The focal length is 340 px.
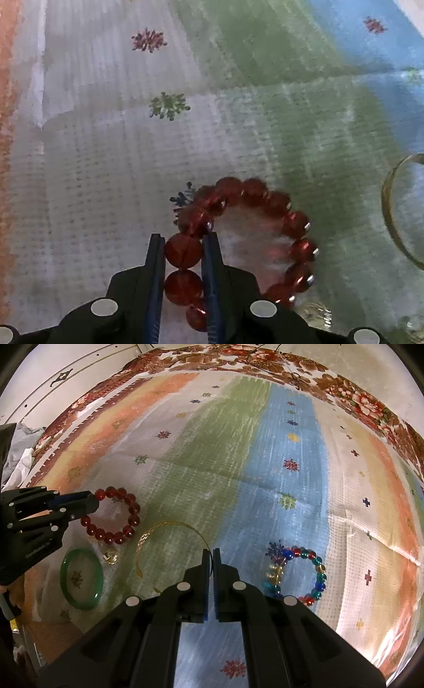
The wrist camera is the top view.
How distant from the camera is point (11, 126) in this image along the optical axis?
0.16 m

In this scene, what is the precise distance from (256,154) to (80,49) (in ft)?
0.42

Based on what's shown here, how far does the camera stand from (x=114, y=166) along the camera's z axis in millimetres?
159

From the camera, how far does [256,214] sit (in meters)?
0.16

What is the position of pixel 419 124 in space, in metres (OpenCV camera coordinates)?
(0.143, -0.031, 0.199)

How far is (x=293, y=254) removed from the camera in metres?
0.14

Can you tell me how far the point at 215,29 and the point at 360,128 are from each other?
0.379ft

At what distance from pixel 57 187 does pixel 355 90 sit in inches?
7.37

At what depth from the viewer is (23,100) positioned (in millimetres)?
172

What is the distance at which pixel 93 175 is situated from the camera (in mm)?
155

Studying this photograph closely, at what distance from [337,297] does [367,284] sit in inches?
0.73

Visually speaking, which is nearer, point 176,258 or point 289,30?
point 176,258

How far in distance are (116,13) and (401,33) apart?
24.2 cm

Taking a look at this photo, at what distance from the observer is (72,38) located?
7.86 inches

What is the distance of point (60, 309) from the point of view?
0.12 m

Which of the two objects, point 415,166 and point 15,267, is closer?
point 15,267

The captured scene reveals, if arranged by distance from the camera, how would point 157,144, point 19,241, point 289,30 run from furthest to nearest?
point 289,30
point 157,144
point 19,241

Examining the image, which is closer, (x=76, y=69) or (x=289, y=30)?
(x=76, y=69)

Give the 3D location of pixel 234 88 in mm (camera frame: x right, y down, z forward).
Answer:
(14, -48, 191)

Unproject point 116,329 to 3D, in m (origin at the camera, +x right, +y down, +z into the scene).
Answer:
(-0.021, 0.036, 0.069)

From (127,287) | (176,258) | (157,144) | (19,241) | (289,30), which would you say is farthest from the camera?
(289,30)

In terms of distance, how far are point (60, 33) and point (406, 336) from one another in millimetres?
278

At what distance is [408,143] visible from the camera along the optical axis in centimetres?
19.0
